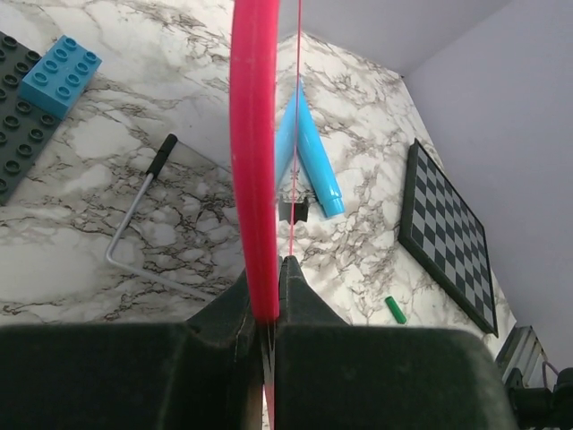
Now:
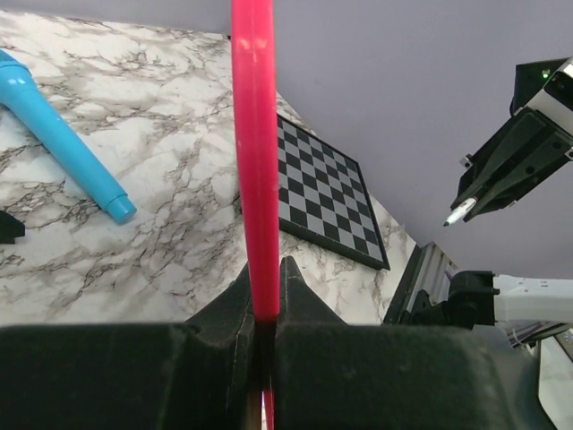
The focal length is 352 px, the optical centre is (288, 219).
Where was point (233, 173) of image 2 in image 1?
[396, 203]
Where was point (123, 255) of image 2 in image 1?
[326, 245]
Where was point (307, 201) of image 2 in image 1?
[446, 248]
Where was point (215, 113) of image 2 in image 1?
[389, 145]
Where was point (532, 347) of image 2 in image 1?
out of view
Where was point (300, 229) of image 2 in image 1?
[438, 272]
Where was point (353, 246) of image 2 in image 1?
[474, 304]
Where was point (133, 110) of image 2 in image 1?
[340, 125]
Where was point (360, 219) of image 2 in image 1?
[481, 280]
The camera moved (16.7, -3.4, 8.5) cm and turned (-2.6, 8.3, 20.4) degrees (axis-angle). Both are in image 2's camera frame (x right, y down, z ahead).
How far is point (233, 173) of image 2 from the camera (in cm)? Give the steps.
Same point in image 1: (396, 203)
Lens distortion: small
Corrected for the turn = (396, 203) rotated by (2.6, -8.3, -20.4) degrees = (329, 161)
Shift in x = 329 - 233 = 96 px
Pixels from centre = 329 - 288 = 41 px
Depth = (focal length · move right - pixels from centre · move ahead) / shift = (352 · 16.7 - 41 · 8.5) / 96 = (5878.4 - 348.5) / 96 = 5529.9 / 96 = 57.6 cm
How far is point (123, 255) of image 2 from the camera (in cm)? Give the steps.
Same point in image 1: (326, 245)
Lens distortion: small
Corrected for the turn = (326, 245) rotated by (2.6, -8.3, -20.4) degrees = (280, 223)
Shift in x = 280 - 123 = 157 px
Pixels from centre = 280 - 288 = -8 px
Depth = (focal length · move right - pixels from centre · move ahead) / shift = (352 · 16.7 - (-8) · 8.5) / 157 = (5878.4 - (-68)) / 157 = 5946.4 / 157 = 37.9 cm
